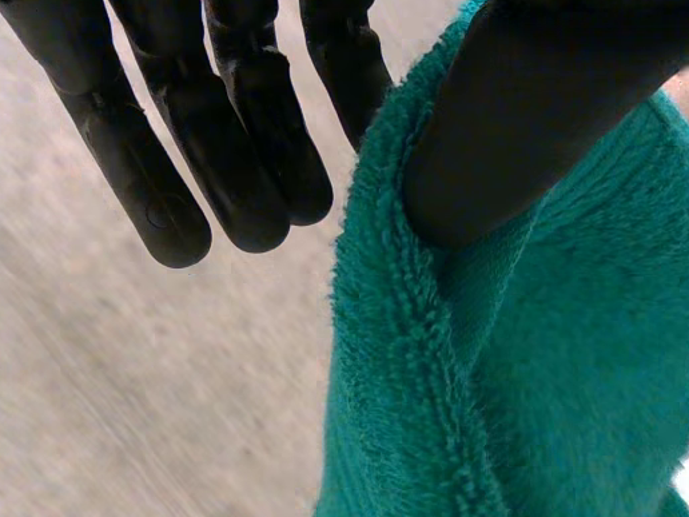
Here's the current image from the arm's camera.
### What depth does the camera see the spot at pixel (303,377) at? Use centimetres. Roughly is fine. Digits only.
77

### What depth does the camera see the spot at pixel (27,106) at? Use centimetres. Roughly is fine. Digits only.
69

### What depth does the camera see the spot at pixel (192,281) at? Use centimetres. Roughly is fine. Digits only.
73

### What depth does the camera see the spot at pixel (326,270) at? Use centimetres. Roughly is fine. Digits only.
84

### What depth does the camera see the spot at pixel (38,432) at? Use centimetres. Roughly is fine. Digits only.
59

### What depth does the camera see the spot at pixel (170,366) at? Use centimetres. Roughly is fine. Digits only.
68

